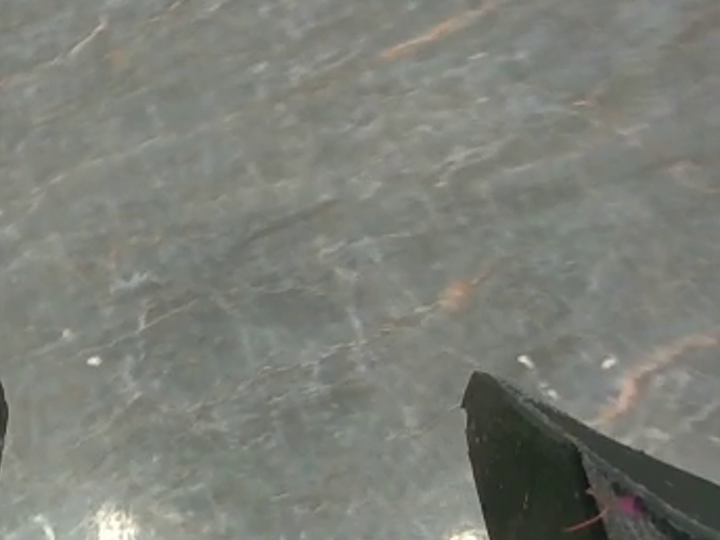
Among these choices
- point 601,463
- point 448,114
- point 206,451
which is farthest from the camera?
point 448,114

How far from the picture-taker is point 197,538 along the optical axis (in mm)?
483

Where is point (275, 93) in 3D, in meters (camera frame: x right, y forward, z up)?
(-0.058, 0.552, 0.119)

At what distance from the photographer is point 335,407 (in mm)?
501

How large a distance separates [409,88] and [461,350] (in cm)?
17.5

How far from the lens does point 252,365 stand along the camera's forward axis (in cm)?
50.8

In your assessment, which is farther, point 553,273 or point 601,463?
point 553,273

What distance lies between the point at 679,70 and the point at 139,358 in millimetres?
388

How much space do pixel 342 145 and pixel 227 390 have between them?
0.576 feet

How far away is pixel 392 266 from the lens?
52.1 centimetres

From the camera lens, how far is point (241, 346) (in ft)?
1.676

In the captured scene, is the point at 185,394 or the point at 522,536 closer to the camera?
the point at 522,536

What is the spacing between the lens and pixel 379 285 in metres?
0.518

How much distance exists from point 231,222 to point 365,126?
4.26 inches

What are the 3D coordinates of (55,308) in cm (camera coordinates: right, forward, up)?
(-20.1, 52.0, -2.6)

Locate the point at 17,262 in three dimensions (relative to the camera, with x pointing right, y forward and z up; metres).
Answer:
(-0.231, 0.529, 0.005)

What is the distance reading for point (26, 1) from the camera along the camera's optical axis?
577mm

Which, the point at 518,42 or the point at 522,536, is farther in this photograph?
the point at 518,42

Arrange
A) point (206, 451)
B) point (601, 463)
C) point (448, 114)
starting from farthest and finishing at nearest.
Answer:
point (448, 114) → point (206, 451) → point (601, 463)

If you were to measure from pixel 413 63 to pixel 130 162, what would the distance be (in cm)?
20.0

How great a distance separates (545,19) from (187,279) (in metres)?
0.289

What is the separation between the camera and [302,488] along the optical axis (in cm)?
49.0

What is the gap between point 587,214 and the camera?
526 mm
